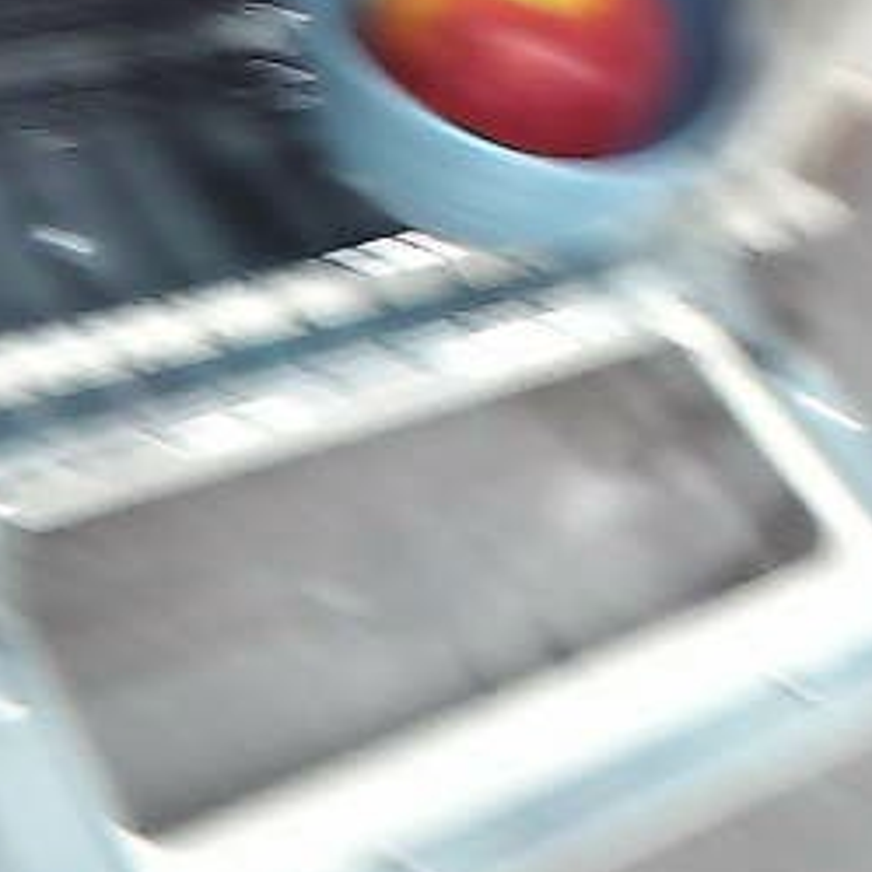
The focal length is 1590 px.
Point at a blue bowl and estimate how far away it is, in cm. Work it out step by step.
Pixel: (432, 173)
Opposite edges: (306, 35), (758, 57)
Size in pixels = sqrt((758 - 306)^2 + (57 - 35)^2) = 453 px
Actual size: about 12.3 cm
Depth = focal length * actual size / size in pixels = 1590 * 12.3 / 453 = 43.2 cm
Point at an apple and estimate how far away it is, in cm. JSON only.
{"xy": [502, 15], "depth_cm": 41.6}
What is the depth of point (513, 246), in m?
0.449
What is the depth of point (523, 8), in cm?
41.5
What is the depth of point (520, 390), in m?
0.510
